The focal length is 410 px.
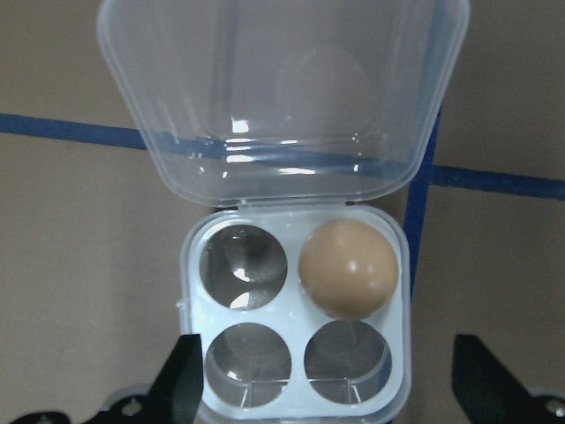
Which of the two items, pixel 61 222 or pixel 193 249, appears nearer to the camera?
pixel 193 249

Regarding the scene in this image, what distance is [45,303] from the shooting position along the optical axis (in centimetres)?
22.3

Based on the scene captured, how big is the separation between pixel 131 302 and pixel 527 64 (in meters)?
0.240

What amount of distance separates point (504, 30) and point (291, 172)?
0.421ft

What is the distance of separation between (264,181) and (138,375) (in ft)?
0.420

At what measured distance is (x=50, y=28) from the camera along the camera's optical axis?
0.211 m

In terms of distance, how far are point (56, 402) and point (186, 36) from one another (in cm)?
21.1

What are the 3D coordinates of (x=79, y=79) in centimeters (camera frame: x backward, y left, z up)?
(-21.3, 10.8, 6.9)

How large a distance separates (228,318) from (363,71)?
0.138 meters

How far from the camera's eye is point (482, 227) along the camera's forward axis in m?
0.212

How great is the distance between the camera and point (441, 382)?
0.720ft

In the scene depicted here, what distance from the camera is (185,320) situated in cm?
18.7

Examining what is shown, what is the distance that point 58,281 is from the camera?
0.221 meters

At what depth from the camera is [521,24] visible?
20.4cm

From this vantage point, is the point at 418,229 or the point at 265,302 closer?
the point at 265,302

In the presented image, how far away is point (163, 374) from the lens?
0.116m

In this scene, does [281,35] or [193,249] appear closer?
[193,249]

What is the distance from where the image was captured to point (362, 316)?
0.543 feet

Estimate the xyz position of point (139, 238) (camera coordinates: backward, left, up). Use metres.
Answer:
(-0.218, 0.079, -0.014)

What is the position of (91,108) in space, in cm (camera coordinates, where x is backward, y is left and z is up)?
(-21.4, 10.2, 5.5)

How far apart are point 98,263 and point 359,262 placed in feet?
0.470
